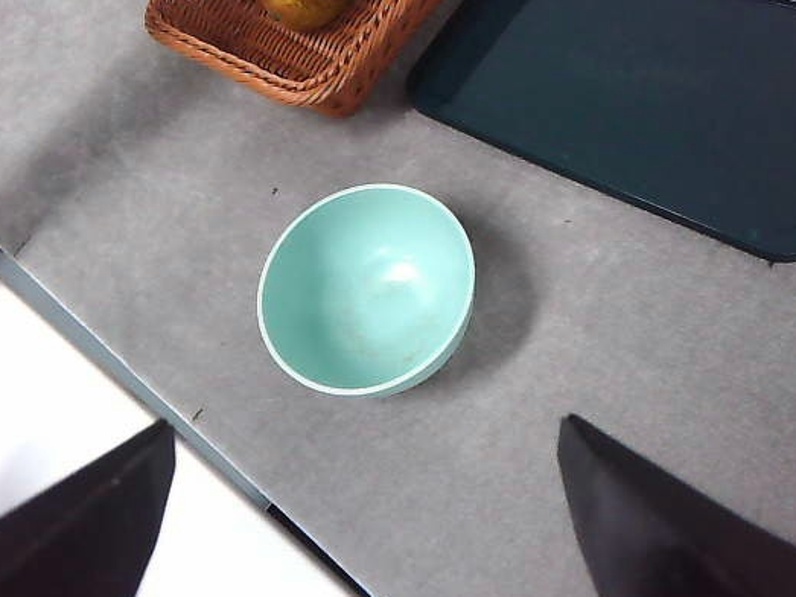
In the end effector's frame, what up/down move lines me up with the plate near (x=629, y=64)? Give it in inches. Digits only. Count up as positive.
1.6
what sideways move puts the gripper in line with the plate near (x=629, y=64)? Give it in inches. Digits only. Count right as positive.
6.3
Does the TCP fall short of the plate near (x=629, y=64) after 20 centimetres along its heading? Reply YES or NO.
YES
